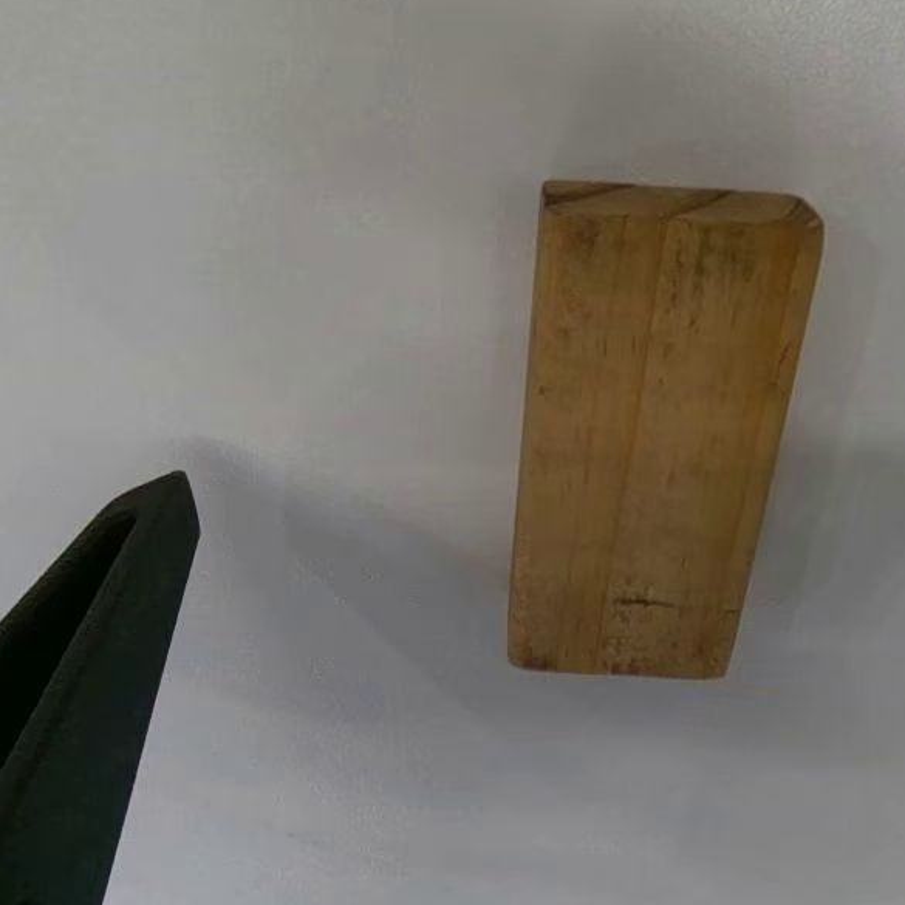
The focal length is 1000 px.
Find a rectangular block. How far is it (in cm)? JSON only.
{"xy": [678, 269], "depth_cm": 11.0}
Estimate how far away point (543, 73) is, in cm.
12.2
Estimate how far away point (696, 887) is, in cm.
19.2
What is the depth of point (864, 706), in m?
0.17
